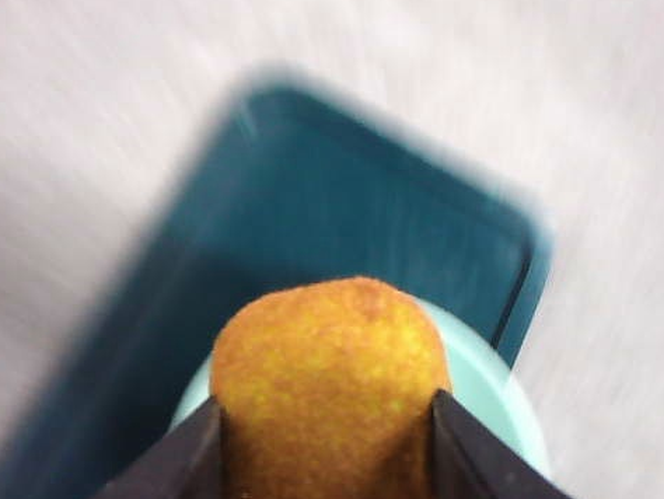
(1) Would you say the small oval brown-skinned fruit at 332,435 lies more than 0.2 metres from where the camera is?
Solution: No
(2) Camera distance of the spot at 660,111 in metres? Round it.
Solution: 0.33 metres
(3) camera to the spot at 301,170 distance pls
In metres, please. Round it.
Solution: 0.29 metres
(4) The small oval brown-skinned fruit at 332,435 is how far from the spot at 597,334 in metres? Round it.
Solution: 0.22 metres
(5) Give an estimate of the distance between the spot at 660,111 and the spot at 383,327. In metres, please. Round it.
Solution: 0.28 metres
